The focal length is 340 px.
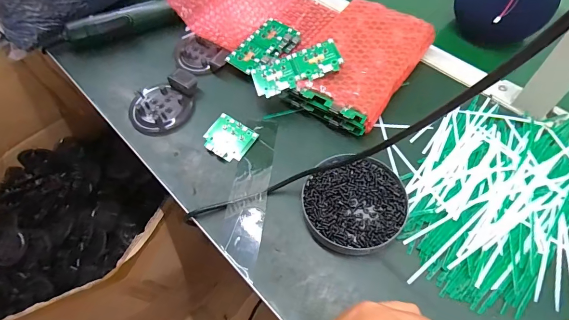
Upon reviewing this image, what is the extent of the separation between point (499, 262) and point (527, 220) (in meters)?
0.060

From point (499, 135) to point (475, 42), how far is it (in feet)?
0.709

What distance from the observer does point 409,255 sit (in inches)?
13.83

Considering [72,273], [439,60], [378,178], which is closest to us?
[378,178]

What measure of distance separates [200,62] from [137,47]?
12.2 cm

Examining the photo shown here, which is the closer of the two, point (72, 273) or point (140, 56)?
point (140, 56)

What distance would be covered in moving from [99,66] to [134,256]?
1.017 ft

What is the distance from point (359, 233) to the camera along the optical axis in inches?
13.81

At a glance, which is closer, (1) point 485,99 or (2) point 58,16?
(1) point 485,99

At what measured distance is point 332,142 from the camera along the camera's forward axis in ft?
1.426

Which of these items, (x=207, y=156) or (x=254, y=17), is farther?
(x=254, y=17)

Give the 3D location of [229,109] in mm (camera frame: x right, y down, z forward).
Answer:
(-76, -70, 467)

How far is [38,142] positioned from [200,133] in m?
0.700

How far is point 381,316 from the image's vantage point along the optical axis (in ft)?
0.846

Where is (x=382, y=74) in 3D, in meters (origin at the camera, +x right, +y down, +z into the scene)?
(0.126, -0.109, 0.432)

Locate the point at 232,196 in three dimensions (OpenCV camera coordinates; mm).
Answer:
(-61, 43, 395)

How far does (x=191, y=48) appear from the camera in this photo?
20.87 inches

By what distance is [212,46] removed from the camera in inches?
21.11

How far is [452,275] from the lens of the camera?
1.099ft

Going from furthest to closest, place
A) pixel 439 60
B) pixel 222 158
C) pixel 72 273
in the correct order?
1. pixel 72 273
2. pixel 439 60
3. pixel 222 158

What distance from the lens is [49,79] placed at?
0.785 metres

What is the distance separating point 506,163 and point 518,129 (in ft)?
0.206

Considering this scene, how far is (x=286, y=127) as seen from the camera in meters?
0.452
